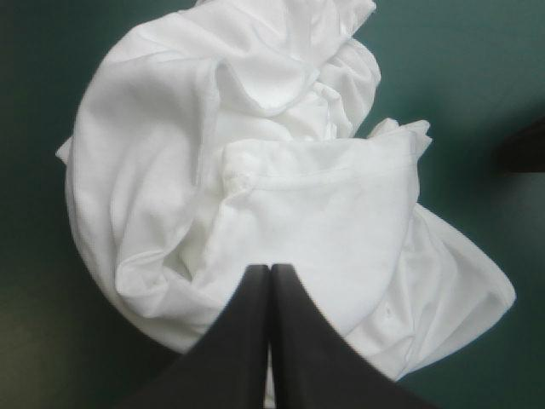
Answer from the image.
Next, the distance between the surface at column 397, row 24 and the surface at column 461, row 94.

about 65 mm

Next, the distance between the surface at column 37, row 128 and the surface at column 215, row 346.

about 219 mm

Next, the distance between the surface at column 235, row 363 and the surface at column 133, row 371.

about 191 mm

the depth at the surface at column 397, row 24?

about 294 mm

What's the camera depth reading for the surface at column 215, row 346?

about 77 mm

Work out how far the surface at column 408, row 376 is from the camera's viewpoint.

about 255 mm

Can you see whether the surface at column 235, row 363 or the surface at column 133, row 371 is farther from the camera?

the surface at column 133, row 371

